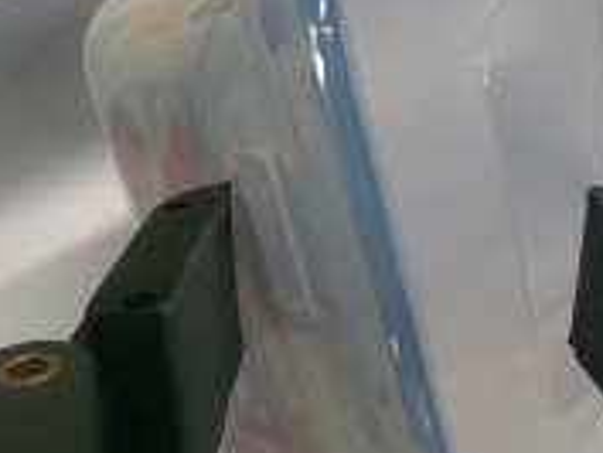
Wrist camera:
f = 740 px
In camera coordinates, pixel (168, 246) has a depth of 8.8 cm.
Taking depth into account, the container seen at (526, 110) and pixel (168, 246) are 5.8 cm apart.
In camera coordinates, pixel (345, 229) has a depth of 8.8 cm.
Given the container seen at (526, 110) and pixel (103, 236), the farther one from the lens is pixel (103, 236).
